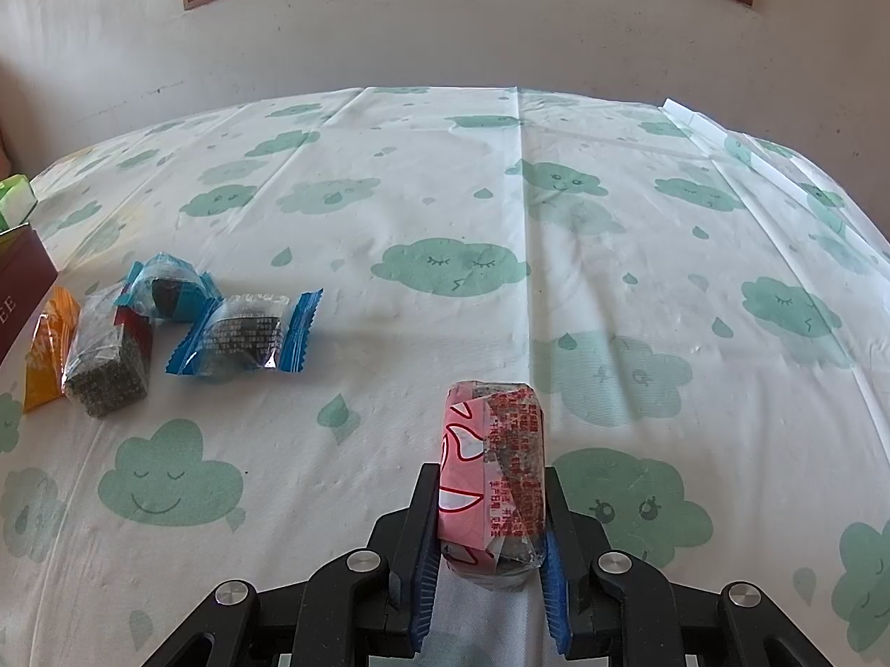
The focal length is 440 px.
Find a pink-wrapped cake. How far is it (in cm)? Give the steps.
Location: (495, 466)
Edges: (440, 479), (543, 482)
Apparent size = √((543 - 440)² + (482 - 479)²) = 103 px
Physical size ≈ 2.5 cm
Depth = focal length × physical size / apparent size = 440 × 2.5 / 103 = 10.7 cm
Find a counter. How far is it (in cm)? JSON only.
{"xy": [625, 226], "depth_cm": 23.2}
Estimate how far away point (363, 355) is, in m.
0.16
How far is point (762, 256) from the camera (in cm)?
22.6
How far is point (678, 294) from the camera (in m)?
0.20
